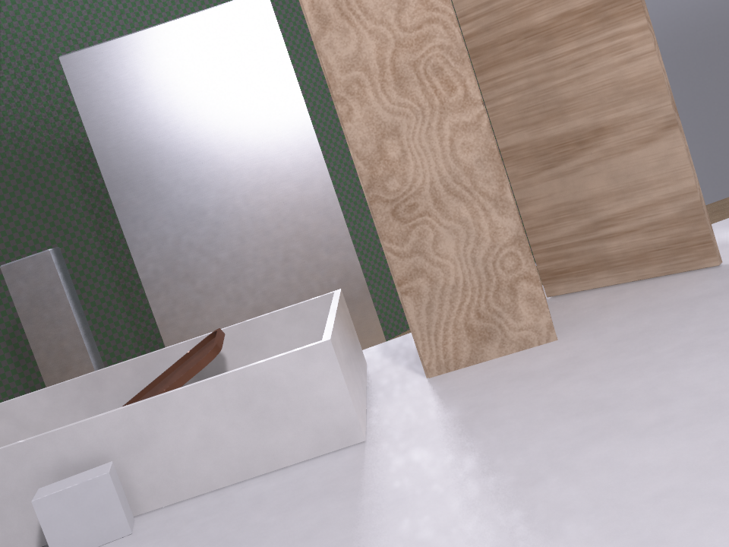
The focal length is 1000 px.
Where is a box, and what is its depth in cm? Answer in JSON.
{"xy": [84, 509], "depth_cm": 104.2}
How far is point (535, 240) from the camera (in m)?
1.508
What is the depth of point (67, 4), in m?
4.392
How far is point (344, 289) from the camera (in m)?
3.280
